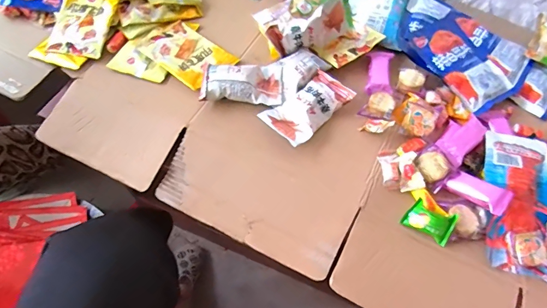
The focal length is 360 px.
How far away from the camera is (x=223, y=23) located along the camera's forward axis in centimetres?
69.2

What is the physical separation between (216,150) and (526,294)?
45.3cm

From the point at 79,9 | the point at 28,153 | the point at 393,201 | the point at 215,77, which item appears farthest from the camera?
the point at 28,153

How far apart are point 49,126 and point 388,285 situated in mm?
558

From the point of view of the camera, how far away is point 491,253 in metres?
0.470

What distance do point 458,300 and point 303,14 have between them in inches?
19.04

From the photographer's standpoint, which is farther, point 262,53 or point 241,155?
point 262,53

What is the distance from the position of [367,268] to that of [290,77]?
31.0 cm

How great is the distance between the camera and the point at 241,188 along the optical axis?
0.518m

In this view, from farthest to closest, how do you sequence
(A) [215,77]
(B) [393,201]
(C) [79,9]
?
1. (C) [79,9]
2. (A) [215,77]
3. (B) [393,201]

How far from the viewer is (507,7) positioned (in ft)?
2.276

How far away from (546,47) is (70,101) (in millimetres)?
822

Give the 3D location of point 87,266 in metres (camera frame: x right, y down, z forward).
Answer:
(-0.225, 0.135, 0.430)

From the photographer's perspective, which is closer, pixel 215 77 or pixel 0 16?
pixel 215 77

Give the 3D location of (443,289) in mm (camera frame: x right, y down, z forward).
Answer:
(216, 173, 454)

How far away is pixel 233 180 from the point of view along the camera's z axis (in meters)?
0.523

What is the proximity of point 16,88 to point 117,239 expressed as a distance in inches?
13.83

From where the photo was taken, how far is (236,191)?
51.8 centimetres

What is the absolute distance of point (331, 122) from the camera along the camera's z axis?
0.558 meters

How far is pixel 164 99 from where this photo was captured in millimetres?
576

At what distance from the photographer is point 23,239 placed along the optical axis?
81.1 centimetres

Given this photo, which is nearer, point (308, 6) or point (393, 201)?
point (393, 201)

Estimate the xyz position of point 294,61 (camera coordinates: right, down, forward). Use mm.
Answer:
(34, -150, 581)
